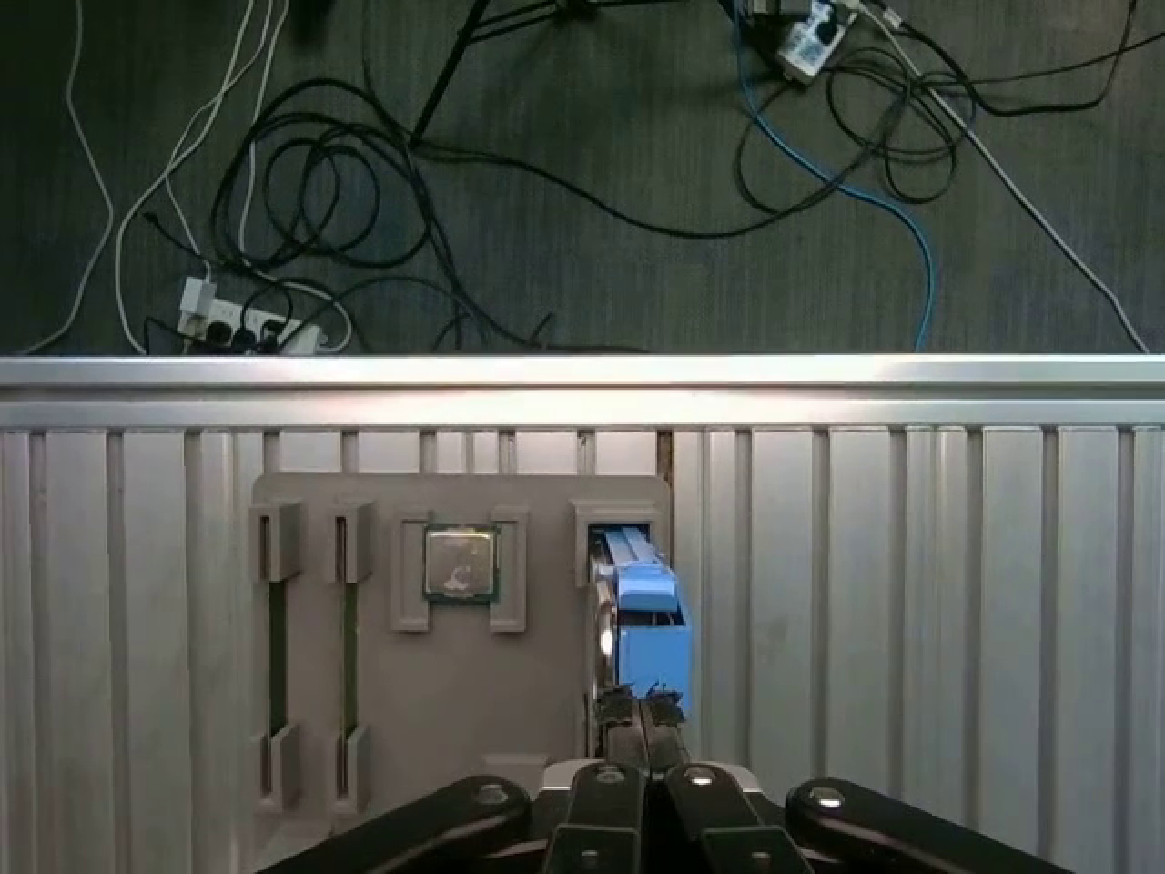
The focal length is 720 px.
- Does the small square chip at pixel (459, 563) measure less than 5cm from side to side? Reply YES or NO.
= YES
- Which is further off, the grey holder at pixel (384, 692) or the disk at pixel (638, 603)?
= grey holder
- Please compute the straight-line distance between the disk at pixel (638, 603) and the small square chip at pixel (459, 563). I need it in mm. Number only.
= 160
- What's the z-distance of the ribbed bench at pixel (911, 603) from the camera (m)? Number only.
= 0.366
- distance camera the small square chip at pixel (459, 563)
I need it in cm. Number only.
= 34.4
